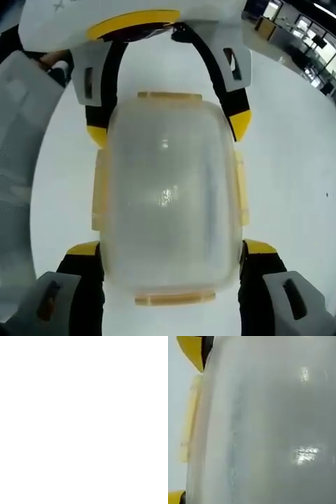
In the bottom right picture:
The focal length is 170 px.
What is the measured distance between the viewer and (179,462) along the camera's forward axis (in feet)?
0.642

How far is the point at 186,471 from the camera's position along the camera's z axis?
189mm

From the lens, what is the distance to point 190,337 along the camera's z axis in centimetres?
10.3

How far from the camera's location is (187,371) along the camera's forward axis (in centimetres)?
24.0
